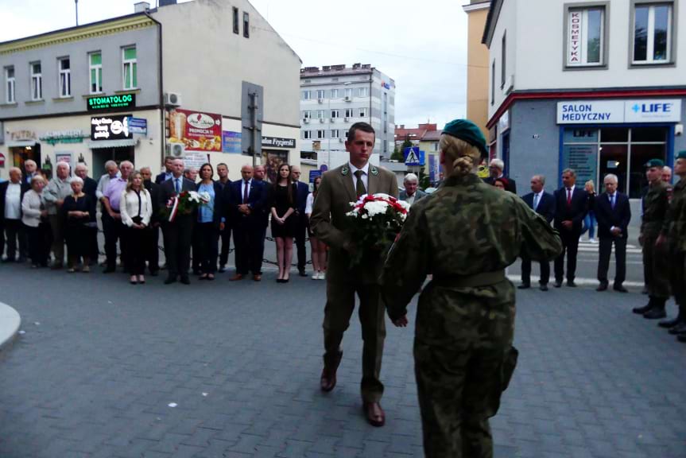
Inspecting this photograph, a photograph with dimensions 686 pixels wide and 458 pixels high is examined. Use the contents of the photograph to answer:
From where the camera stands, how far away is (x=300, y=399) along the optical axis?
193 inches

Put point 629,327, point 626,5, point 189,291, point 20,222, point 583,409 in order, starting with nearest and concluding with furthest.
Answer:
1. point 583,409
2. point 629,327
3. point 189,291
4. point 20,222
5. point 626,5

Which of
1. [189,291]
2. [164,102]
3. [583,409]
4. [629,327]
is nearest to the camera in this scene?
[583,409]

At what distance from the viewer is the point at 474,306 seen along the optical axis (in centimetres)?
295

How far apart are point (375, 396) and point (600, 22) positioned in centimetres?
1963

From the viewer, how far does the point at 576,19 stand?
66.6 feet

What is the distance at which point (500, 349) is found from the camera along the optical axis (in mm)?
2994

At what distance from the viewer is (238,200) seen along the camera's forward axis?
434 inches

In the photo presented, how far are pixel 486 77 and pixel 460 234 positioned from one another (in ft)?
119

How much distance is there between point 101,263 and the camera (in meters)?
12.6

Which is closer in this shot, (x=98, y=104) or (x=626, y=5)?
(x=626, y=5)

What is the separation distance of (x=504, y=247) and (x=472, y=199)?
0.28 meters

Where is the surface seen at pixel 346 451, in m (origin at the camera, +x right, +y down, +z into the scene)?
(0.02, 1.43, 3.95)

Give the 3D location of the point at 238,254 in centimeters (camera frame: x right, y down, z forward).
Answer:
(-188, 46, 1100)

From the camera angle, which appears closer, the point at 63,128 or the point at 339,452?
the point at 339,452

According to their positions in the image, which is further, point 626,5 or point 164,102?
point 164,102

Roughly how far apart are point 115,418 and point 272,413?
1139mm

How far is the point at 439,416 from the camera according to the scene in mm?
2961

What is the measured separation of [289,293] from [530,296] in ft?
12.4

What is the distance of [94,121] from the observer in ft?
96.9

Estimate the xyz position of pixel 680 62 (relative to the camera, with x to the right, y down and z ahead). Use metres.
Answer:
(11.00, -5.42, 19.95)

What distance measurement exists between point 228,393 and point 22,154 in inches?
1297

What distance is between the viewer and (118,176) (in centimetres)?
1193
